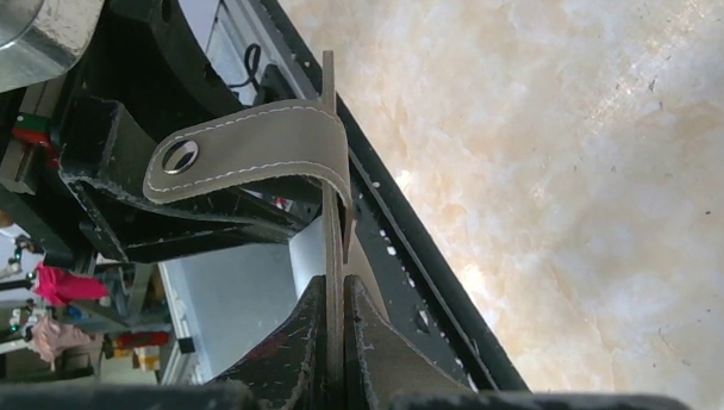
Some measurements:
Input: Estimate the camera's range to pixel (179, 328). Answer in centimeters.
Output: 92.6
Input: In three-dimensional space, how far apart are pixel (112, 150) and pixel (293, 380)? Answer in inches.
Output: 3.3
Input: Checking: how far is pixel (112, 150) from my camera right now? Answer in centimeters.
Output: 12.6
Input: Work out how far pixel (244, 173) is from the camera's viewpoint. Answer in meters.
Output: 0.115
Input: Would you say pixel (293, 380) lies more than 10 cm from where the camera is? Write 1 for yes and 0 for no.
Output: 0
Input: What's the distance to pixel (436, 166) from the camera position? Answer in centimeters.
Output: 39.3
